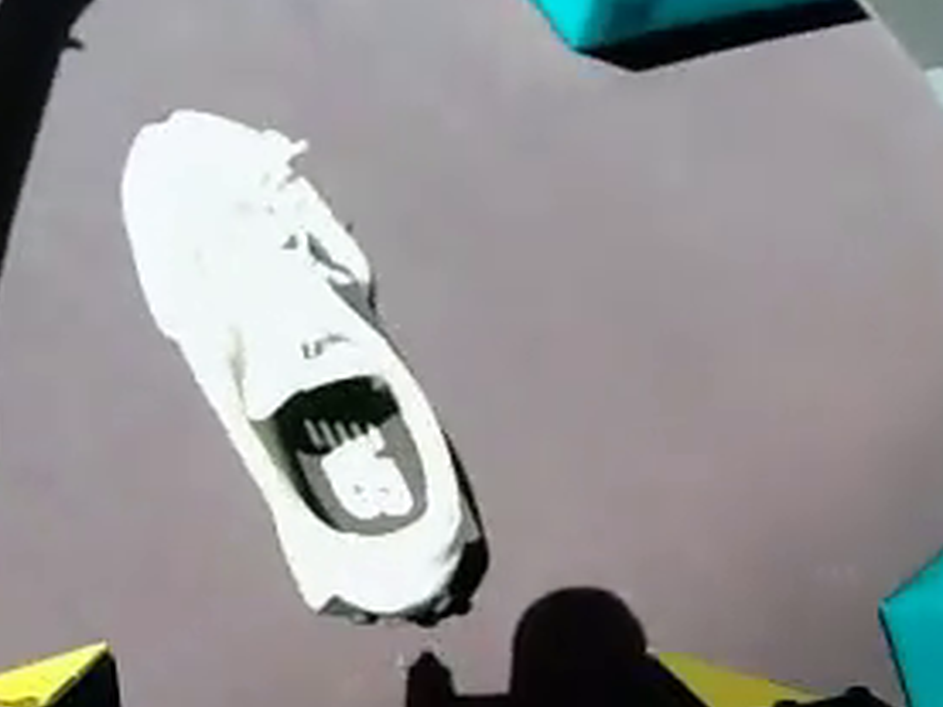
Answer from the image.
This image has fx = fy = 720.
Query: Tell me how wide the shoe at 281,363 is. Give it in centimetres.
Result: 7.8 cm
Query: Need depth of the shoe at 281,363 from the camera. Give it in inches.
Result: 11.0 in
